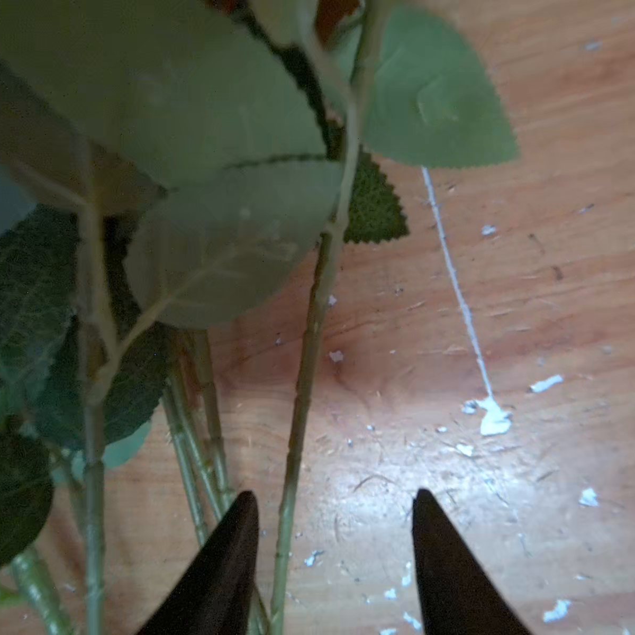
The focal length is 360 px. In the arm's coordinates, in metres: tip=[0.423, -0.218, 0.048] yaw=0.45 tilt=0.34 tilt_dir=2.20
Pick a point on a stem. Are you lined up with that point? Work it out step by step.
Stem: at (297, 444)
Going straight down, the gripper lands at: (334, 443)
Offset right in the image: about -0.014 m
Offset up in the image: about -0.001 m
Image right, in the arm's axes = (cos(yaw), sin(yaw)) = (cos(0.45), sin(0.45)) = (0.900, 0.435)
Image up, in the arm's axes = (-sin(yaw), cos(yaw)) = (-0.435, 0.900)
Move = offset right * image right + offset up * image up = -0.014 * (0.900, 0.435) + (-0.001) * (-0.435, 0.900) = (-0.012, -0.007) m
Goal = tip + move = (0.423, -0.218) + (-0.012, -0.007) = (0.411, -0.225) m
Distance to move = sqrt((-0.012)^2 + (-0.007)^2) = 0.014 m
Lined up (within 0.02 m)? 0.014 < 0.02, so yes
